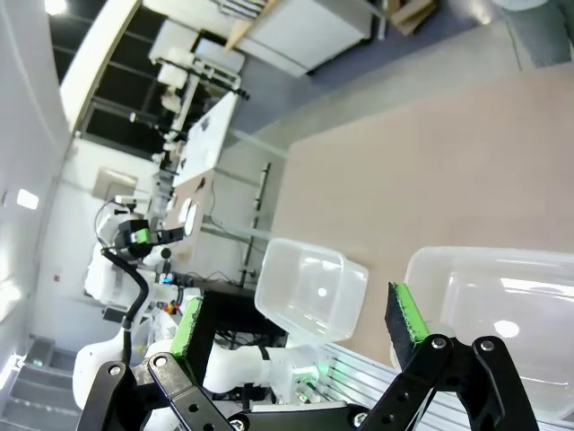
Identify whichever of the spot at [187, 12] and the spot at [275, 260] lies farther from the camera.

The spot at [187, 12].

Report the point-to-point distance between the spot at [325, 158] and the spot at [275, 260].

14.3in.

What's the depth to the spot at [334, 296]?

30.2in.

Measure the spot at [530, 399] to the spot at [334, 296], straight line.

19.9in.

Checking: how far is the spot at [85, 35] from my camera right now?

148.4in.

